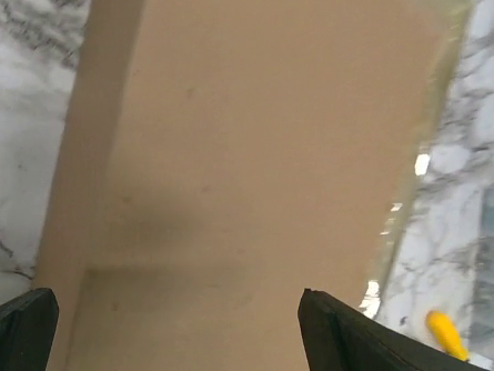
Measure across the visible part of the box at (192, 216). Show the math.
True size ≈ 18.9 cm
Edges: (52, 186), (390, 259)
Apparent size = √((390 − 52)² + (259 − 186)²) = 346 px
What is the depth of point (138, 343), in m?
0.177
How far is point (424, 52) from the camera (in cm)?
22.4
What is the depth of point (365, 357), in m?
0.097
